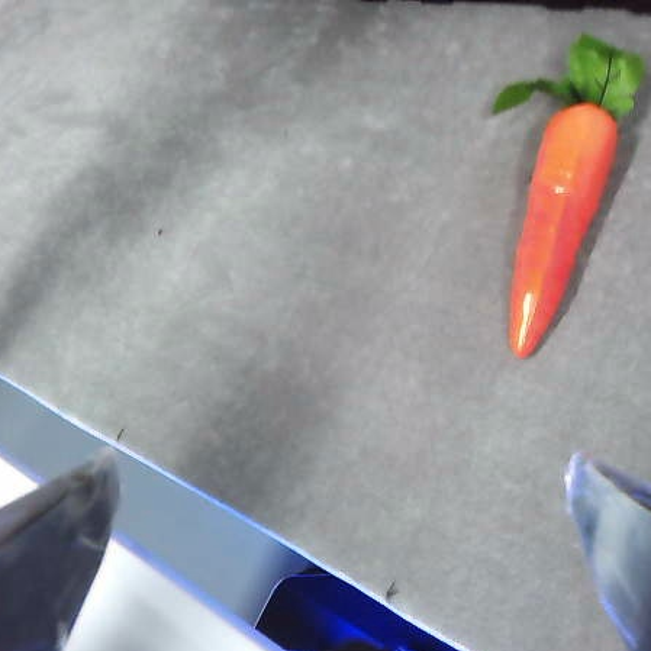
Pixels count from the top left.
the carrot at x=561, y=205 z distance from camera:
34.9 cm
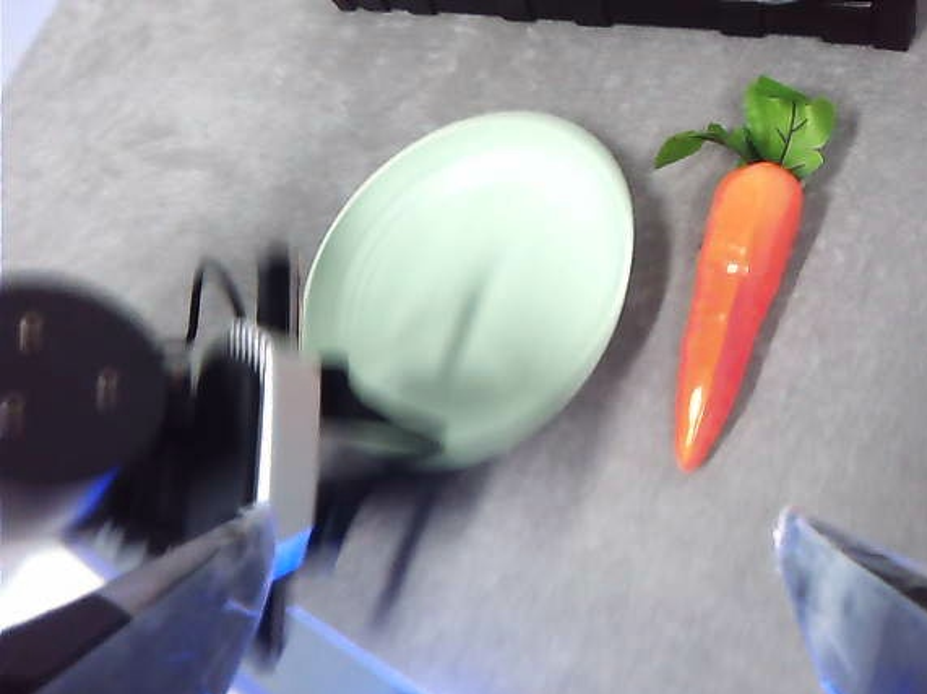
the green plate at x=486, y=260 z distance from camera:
41.5 cm
